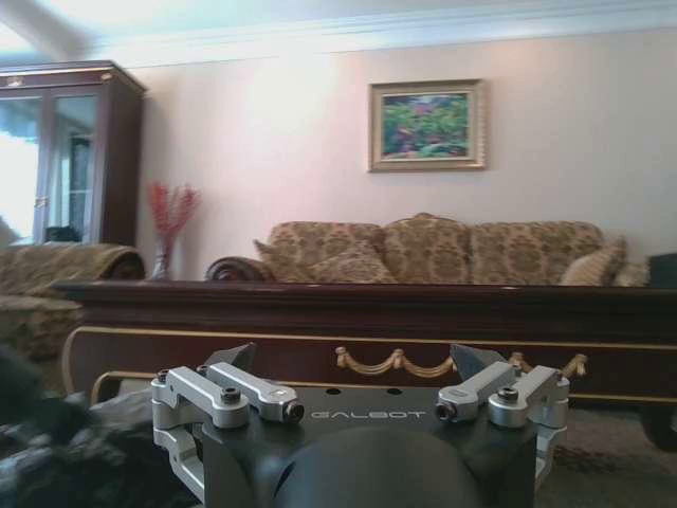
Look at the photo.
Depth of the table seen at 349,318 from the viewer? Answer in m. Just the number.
0.81

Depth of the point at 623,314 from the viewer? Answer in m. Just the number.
0.74

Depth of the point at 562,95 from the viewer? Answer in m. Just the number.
2.83

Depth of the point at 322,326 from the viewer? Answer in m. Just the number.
0.82

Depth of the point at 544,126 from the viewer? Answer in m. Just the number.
2.83

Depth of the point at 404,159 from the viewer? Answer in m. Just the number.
2.96

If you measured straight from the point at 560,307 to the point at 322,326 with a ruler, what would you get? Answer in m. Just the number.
0.44

